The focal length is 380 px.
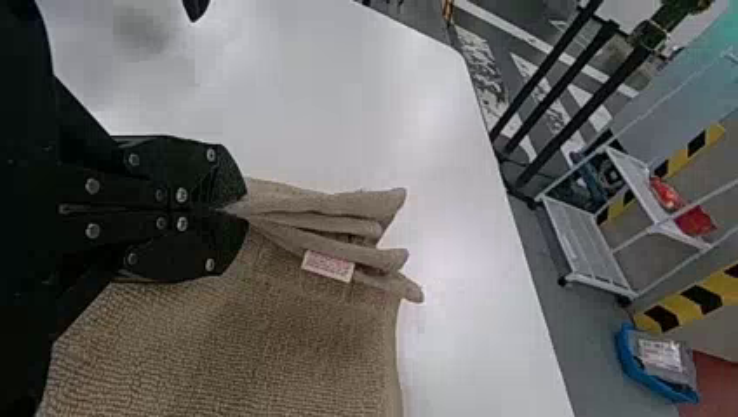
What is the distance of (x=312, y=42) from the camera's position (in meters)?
0.531

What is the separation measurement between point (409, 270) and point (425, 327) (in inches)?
2.02

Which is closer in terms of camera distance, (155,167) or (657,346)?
(155,167)

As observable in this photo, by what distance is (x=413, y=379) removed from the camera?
25.7 cm

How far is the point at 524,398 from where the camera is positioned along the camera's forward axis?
11.16 inches

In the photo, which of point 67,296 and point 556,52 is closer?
point 67,296

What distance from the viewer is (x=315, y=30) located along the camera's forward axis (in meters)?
0.563

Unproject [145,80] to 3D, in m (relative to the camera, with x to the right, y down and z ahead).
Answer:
(-0.208, -0.115, 0.340)

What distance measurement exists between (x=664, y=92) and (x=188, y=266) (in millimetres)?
2679

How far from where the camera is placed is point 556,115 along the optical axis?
3.418 metres

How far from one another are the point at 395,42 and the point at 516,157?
6.524 ft

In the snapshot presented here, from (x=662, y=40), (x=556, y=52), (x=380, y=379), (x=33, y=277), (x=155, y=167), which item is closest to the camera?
(x=33, y=277)

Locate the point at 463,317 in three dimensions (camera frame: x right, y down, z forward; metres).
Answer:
(0.074, 0.091, 0.312)

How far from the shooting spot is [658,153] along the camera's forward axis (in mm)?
1990

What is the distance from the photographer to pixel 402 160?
0.429m

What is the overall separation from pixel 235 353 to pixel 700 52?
8.833 ft

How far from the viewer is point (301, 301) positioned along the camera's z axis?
0.814 ft

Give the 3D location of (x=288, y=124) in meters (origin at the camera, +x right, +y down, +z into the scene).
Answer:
(-0.088, -0.084, 0.385)

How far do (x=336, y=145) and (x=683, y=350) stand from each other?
74.44 inches

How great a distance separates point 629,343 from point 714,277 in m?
0.447

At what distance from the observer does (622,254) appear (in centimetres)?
197.3

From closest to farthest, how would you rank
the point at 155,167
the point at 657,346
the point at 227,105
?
the point at 155,167, the point at 227,105, the point at 657,346
